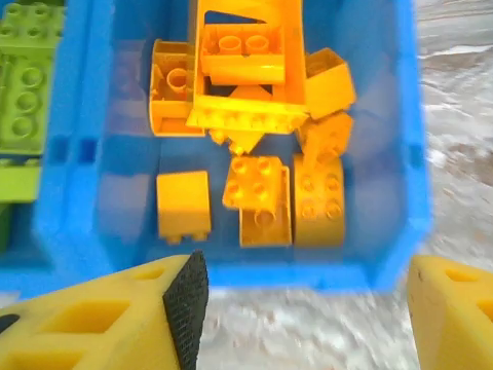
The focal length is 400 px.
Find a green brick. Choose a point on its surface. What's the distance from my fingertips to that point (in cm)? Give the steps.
Where the fingertips would meet: at (304, 277), depth ≈ 9.3 cm
Green brick: at (21, 105), depth ≈ 24.7 cm
Ahead = object depth − fingertip depth = 24.7 − 9.3 = 15.4 cm
Right of the fingertips ≈ -17.3 cm
Down from the fingertips ≈ -4.8 cm
Distance = √(ahead² + right² + down²) = √(15.4² + (-17.3)² + (-4.8)²) = 23.7 cm
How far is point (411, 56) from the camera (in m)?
0.195
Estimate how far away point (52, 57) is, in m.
0.252
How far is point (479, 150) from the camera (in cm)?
31.0
